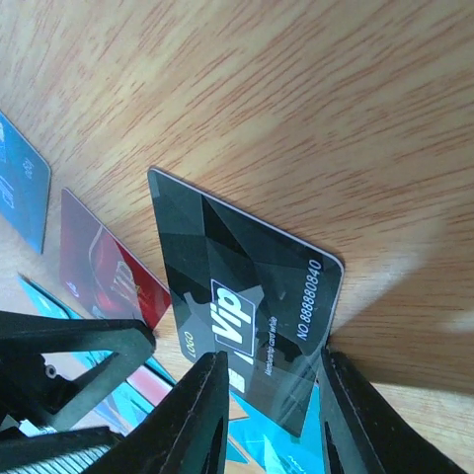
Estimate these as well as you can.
### Work out how the tool tip must move in its own frame to touch the thin card at (256, 290). Use a full sentence.
The three-part move needed to put the fingertips on the thin card at (256, 290) is 5mm left, 17mm up and 10mm forward.

### Please estimate how far the reddish card at (102, 274) lies ahead of the gripper tips along its pointing axis. Use a full sentence.
The fingertips would come level with the reddish card at (102, 274) after a forward move of 62mm.

### Must the end effector translate rightward to align with the reddish card at (102, 274)? (yes/no)
No

